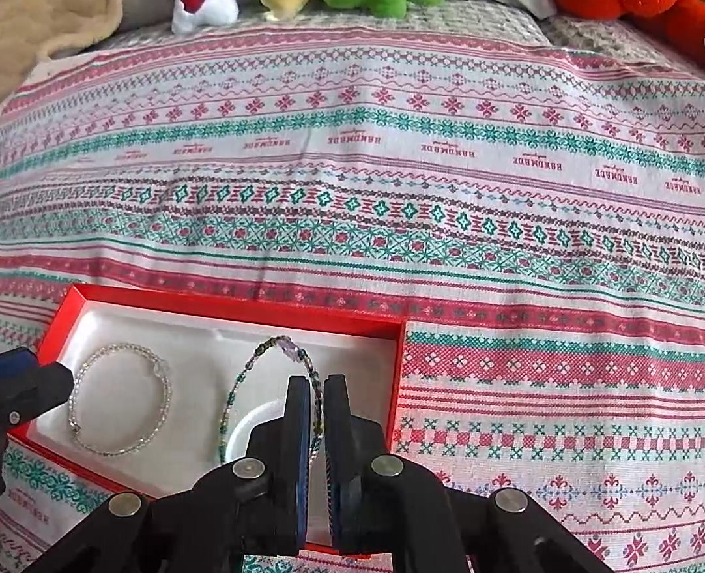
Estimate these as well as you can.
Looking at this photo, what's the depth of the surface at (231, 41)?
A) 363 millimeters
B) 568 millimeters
A
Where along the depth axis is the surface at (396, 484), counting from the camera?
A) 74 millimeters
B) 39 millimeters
A
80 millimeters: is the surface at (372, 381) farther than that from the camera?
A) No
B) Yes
B
